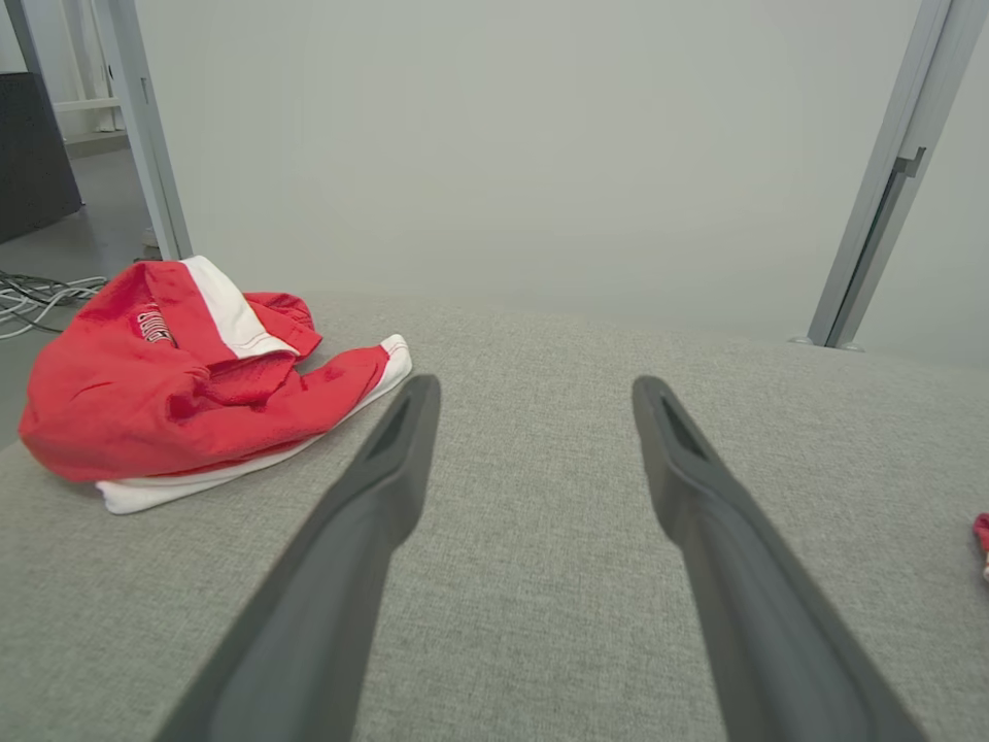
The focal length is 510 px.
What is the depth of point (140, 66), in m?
0.703
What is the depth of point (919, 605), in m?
0.202
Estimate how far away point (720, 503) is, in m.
0.075
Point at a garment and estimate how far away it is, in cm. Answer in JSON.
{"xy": [174, 405], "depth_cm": 22.7}
